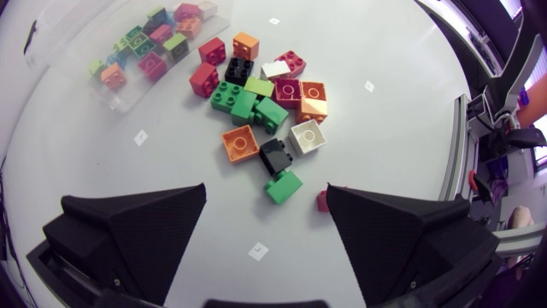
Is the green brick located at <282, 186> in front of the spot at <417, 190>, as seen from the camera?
yes
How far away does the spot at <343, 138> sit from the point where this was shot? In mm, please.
The camera is 237 millimeters from the spot at <343, 138>.
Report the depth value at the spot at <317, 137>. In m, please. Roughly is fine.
Looks like 0.22 meters.
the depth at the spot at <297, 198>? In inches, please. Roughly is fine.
Its depth is about 8 inches.
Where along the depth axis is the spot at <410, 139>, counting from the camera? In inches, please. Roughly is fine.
Looks like 10 inches.
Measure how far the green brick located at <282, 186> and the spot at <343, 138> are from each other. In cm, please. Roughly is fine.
I'd say 11 centimeters.
